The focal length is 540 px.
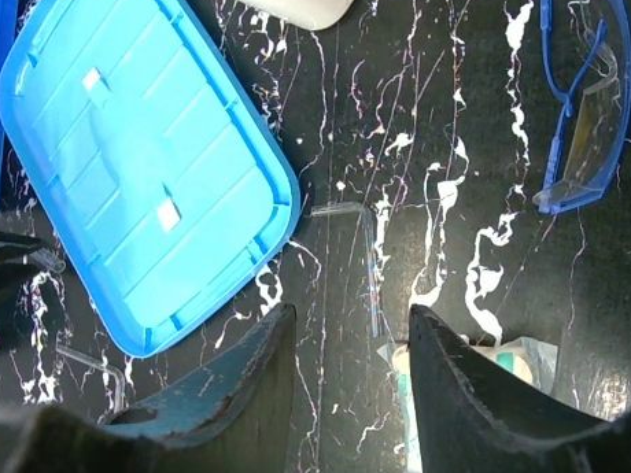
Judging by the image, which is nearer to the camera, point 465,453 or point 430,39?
point 465,453

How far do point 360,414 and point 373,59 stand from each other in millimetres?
253

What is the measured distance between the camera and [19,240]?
52.2 cm

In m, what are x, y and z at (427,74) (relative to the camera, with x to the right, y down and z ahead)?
(0.074, -0.107, 0.351)

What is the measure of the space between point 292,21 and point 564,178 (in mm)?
207

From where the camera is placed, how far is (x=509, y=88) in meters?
0.32

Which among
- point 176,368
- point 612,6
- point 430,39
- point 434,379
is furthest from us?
point 176,368

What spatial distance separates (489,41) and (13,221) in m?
0.52

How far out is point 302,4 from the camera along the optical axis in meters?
0.34

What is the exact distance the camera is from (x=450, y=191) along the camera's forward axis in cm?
34.6

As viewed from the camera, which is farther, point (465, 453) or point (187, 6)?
point (187, 6)

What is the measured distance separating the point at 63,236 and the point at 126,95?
149mm

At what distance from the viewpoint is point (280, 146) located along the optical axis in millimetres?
414

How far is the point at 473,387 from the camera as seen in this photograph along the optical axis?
0.279 ft

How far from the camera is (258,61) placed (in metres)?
0.42

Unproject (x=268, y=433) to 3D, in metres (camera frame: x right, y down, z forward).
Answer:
(-0.009, 0.037, 0.101)

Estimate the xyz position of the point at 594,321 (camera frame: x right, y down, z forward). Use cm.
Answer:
(16.5, 5.0, 30.3)

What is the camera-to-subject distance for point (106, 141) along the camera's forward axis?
19.80 inches

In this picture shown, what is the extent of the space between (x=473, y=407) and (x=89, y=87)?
518mm

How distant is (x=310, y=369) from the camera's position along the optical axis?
1.344 ft

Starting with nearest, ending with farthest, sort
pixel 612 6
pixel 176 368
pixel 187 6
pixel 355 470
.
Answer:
pixel 612 6, pixel 355 470, pixel 187 6, pixel 176 368

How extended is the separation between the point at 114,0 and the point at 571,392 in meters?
0.48

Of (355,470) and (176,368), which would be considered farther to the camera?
(176,368)
